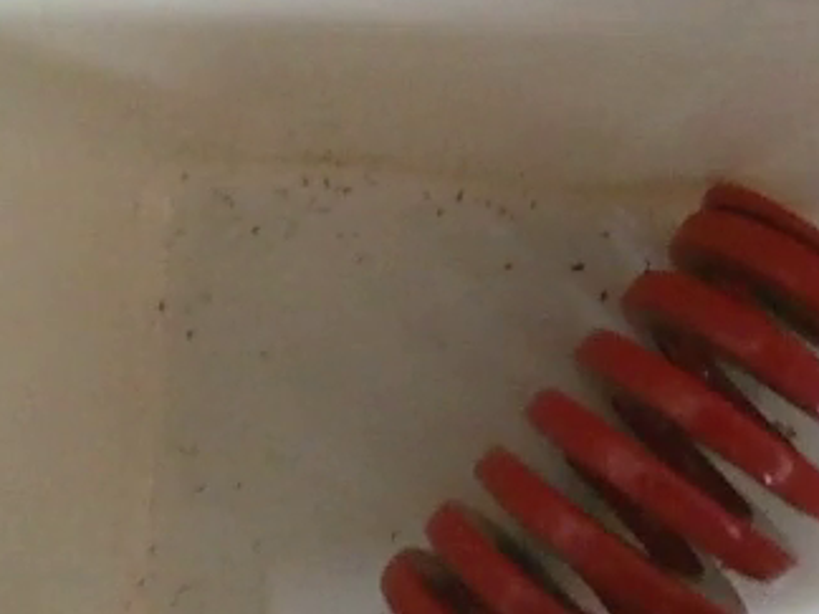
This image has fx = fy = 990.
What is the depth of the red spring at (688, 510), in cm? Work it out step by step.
Actual size ≈ 2.5 cm
Edges: (555, 389), (765, 579)
Size in pixels = √((765 - 555)² + (579 - 389)²) = 283 px
Distance = focal length · actual size / size in pixels = 990 · 2.5 / 283 = 8.7 cm
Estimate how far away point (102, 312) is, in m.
0.097
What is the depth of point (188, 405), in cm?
10.6
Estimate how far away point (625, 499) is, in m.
0.086
